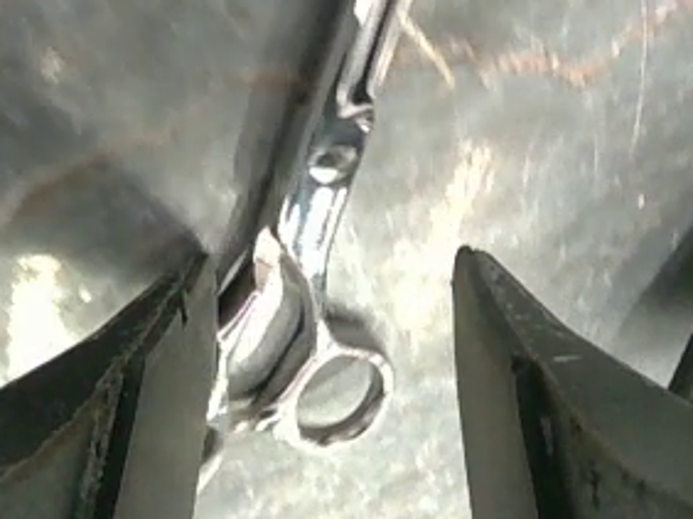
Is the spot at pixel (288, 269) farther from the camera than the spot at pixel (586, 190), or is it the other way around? the spot at pixel (586, 190)
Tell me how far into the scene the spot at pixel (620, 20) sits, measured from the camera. 160 millimetres
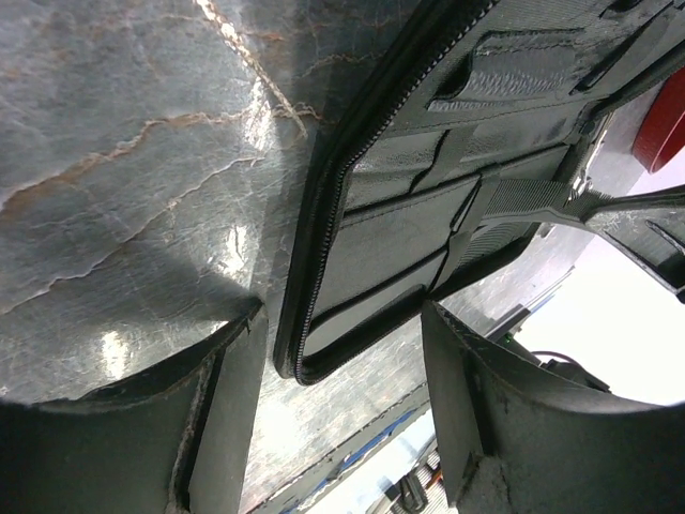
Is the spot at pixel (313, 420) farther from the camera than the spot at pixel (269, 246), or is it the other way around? the spot at pixel (313, 420)
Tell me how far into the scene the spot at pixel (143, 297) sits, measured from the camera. 109 millimetres
